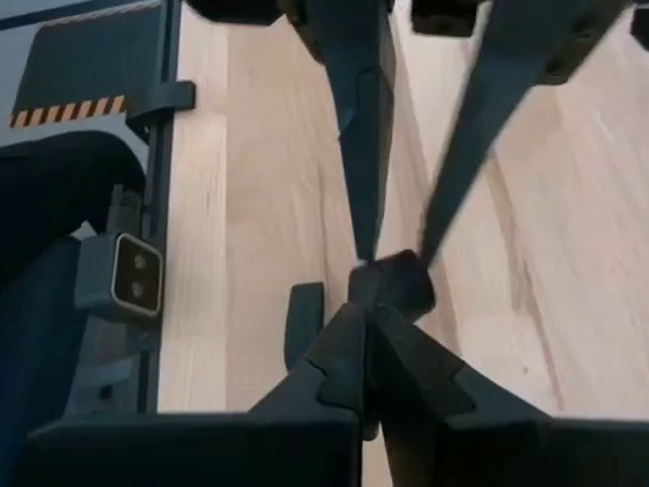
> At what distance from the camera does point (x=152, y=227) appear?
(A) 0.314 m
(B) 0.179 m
(A) 0.314 m
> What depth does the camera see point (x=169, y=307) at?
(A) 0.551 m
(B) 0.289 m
(B) 0.289 m
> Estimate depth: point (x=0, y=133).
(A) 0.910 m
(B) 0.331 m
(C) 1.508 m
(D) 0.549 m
(C) 1.508 m
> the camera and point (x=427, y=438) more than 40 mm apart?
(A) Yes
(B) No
(A) Yes
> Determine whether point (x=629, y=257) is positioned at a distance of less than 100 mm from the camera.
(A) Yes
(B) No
(B) No
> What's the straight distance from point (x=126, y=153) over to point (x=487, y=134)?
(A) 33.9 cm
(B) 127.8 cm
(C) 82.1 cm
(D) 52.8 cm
(C) 82.1 cm
